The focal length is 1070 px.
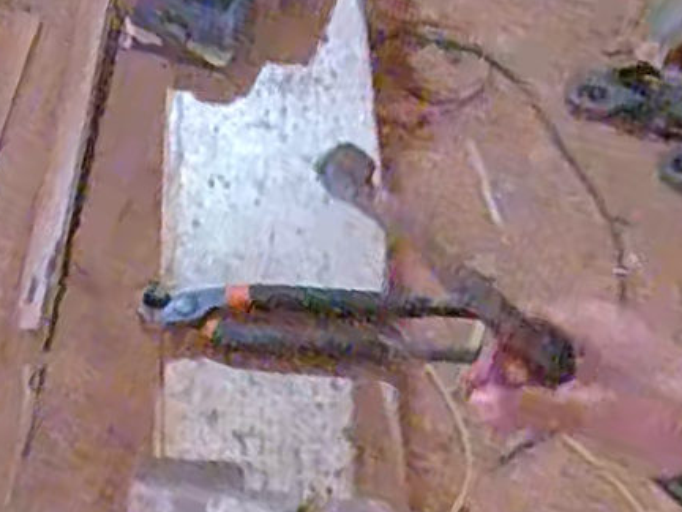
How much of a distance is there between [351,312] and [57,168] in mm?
916

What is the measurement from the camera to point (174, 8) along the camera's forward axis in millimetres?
727

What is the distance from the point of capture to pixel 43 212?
1.43m

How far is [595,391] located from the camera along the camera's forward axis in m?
0.53

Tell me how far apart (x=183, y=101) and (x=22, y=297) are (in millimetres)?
695

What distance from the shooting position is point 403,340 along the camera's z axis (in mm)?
644

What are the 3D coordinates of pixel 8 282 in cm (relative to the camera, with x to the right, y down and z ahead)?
(-43.5, 3.4, 136.8)

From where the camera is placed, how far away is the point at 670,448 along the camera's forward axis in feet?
1.70

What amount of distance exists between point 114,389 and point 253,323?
73.6 cm

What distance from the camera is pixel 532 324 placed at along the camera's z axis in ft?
1.81

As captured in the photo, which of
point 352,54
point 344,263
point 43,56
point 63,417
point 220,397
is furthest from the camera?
point 43,56

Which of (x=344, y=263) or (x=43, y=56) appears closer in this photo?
(x=344, y=263)

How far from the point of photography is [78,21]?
1587 millimetres

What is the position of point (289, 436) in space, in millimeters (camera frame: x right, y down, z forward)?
(-30, 105, 621)

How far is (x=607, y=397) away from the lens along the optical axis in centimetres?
52.4

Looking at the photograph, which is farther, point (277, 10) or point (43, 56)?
point (43, 56)

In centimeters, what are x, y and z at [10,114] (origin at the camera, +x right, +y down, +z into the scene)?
(-47.2, -20.2, 149.2)

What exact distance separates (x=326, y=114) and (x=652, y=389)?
1.057ft

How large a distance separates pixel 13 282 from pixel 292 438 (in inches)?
33.56

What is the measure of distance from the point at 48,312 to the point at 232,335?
0.78 meters

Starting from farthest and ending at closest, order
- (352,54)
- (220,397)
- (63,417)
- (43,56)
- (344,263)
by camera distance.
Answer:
(43,56)
(63,417)
(352,54)
(344,263)
(220,397)

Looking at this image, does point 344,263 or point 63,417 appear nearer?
point 344,263

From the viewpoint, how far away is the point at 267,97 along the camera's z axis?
753 mm
